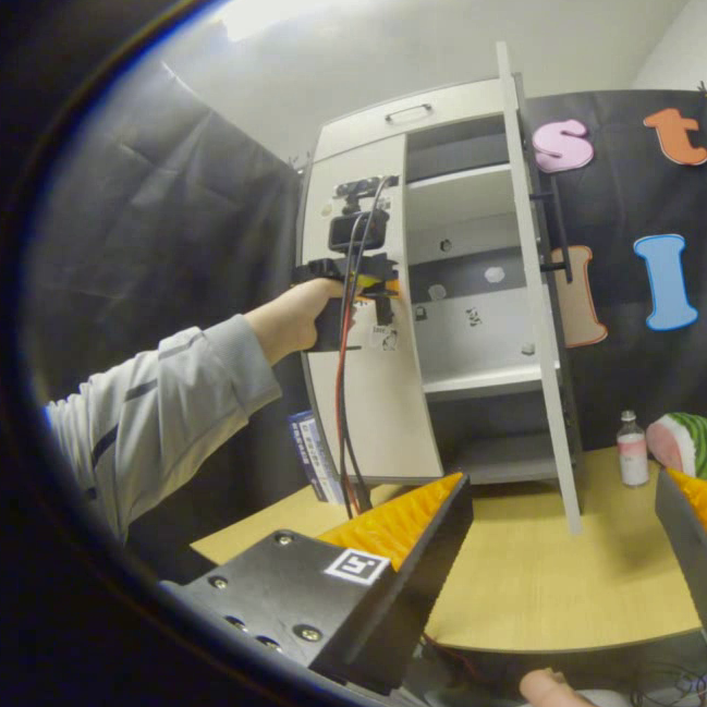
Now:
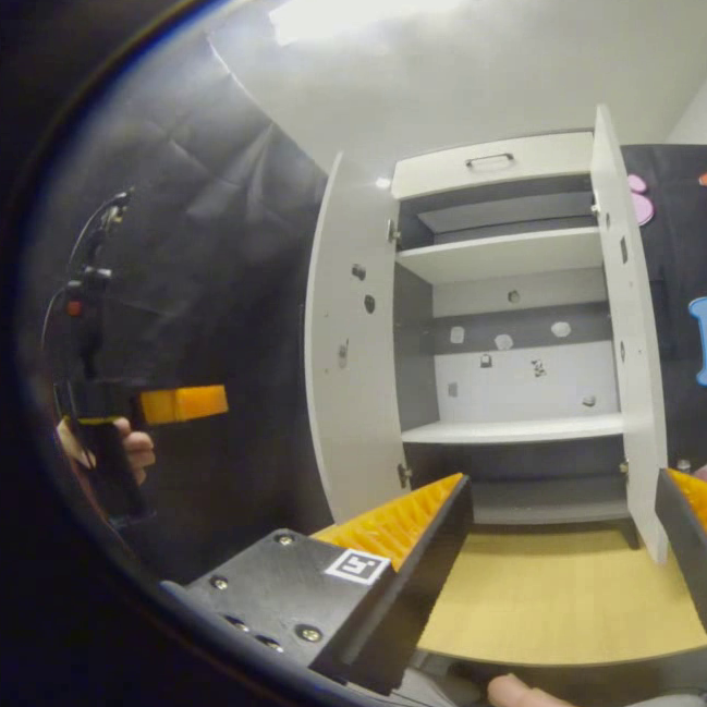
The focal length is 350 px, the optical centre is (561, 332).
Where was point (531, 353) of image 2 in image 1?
[465, 302]
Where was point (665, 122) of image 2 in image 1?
[624, 77]
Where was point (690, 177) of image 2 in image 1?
[633, 119]
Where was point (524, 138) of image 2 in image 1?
[443, 90]
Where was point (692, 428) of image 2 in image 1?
[643, 377]
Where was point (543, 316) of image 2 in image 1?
[475, 263]
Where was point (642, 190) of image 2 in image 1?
[581, 133]
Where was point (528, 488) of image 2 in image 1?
[472, 446]
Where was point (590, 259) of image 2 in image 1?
[517, 201]
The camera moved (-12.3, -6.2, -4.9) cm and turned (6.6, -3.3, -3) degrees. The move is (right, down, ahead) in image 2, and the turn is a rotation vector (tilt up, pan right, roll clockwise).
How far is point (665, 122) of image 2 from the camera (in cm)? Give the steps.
Match in image 1: (624, 77)
Lens distortion: too large to triangulate
Estimated depth ~ 249.8 cm
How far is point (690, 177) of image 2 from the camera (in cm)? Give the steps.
Match in image 1: (633, 119)
Lens distortion: too large to triangulate
Estimated depth ~ 112.1 cm
